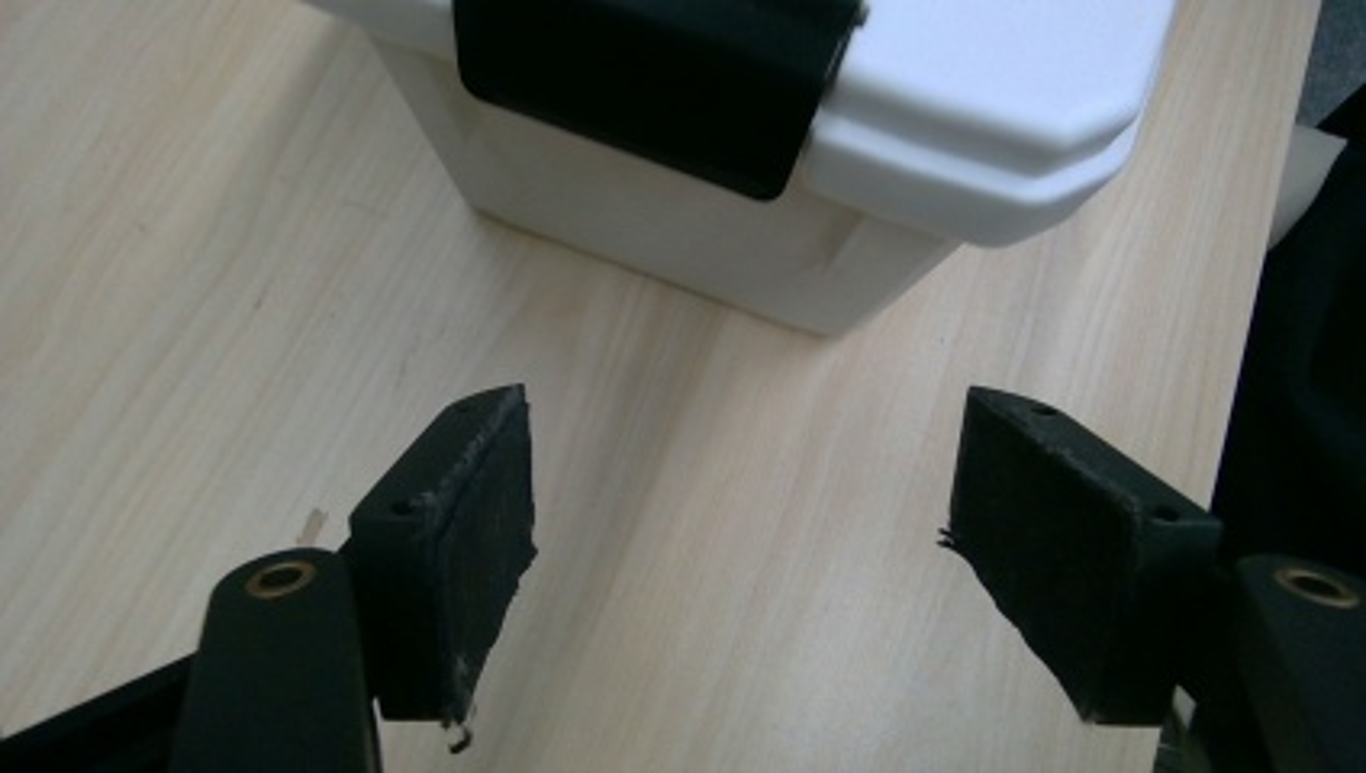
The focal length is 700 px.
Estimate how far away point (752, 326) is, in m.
0.256
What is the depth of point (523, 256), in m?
0.258
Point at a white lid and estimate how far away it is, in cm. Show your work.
Pixel: (974, 127)
Edges: (813, 122), (1135, 122)
Span in pixels = 1135 − 813 = 322 px
True span ≈ 5.4 cm
Depth = focal length × true span ÷ span in pixels = 700 × 5.4 ÷ 322 = 11.7 cm
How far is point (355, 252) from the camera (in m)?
0.255
